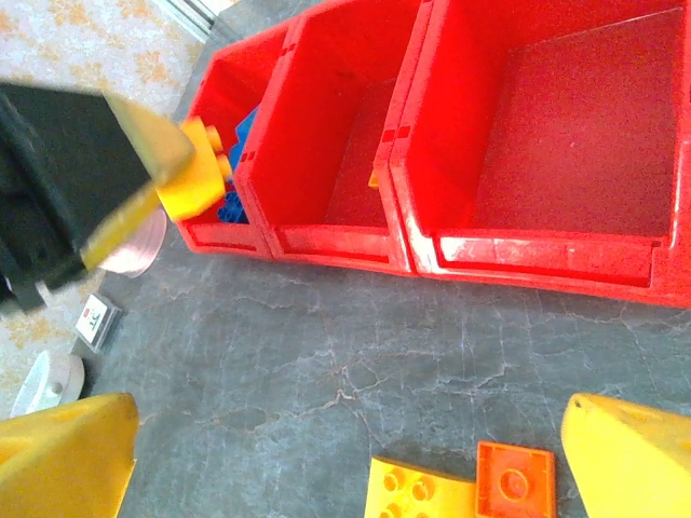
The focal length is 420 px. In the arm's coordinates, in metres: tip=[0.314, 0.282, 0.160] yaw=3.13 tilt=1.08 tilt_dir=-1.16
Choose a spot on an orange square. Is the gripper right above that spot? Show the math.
Orange square: pixel (515, 480)
Going straight down, the gripper lands at: (532, 443)
Gap right in the picture ≈ -0.011 m
Gap up in the picture ≈ -0.014 m
Picture right, in the arm's axes = (cos(yaw), sin(yaw)) = (cos(3.13), sin(3.13)) = (-1.000, 0.012)
Picture up, in the arm's axes = (-sin(yaw), cos(yaw)) = (-0.012, -1.000)
Move = gap right × picture right + gap up × picture up = -0.011 × (-1.000, 0.012) + (-0.014) × (-0.012, -1.000) = (0.011, 0.014) m
Target = tip + move = (0.314, 0.282) + (0.011, 0.014) = (0.325, 0.296) m
Length of the move = √(0.011² + 0.014²) = 0.018 m
Lined up (within 0.02 m)? 0.018 < 0.02, so yes
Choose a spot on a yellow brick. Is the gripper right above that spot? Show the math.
Yellow brick: pixel (421, 491)
Going straight down, the gripper lands at: (532, 443)
Gap right in the picture ≈ -0.052 m
Gap up in the picture ≈ -0.019 m
Picture right, in the arm's axes = (cos(yaw), sin(yaw)) = (cos(3.13), sin(3.13)) = (-1.000, 0.012)
Picture up, in the arm's axes = (-sin(yaw), cos(yaw)) = (-0.012, -1.000)
Move = gap right × picture right + gap up × picture up = -0.052 × (-1.000, 0.012) + (-0.019) × (-0.012, -1.000) = (0.052, 0.018) m
Target = tip + move = (0.314, 0.282) + (0.052, 0.018) = (0.366, 0.300) m
Length of the move = √(0.052² + 0.018²) = 0.055 m
Lined up (within 0.02 m)? 0.055 ≥ 0.02, so no
